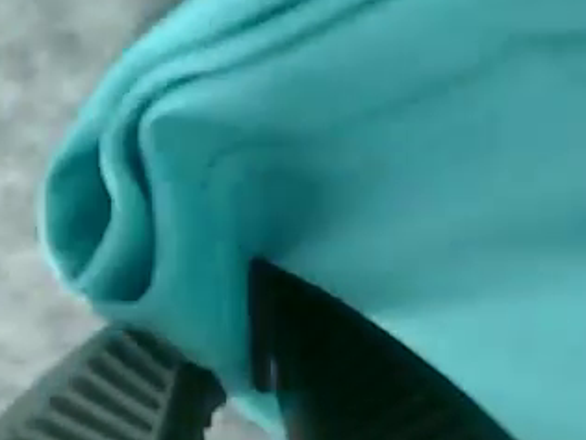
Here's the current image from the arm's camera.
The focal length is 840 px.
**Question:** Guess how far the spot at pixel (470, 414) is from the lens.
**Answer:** Around 101 mm.

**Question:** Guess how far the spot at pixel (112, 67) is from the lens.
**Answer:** Around 112 mm.

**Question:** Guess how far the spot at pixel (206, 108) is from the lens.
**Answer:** Around 113 mm.

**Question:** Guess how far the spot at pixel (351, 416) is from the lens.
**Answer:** Around 102 mm.

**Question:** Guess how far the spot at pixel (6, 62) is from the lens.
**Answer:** Around 118 mm.

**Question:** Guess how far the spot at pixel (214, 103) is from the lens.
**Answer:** Around 112 mm.

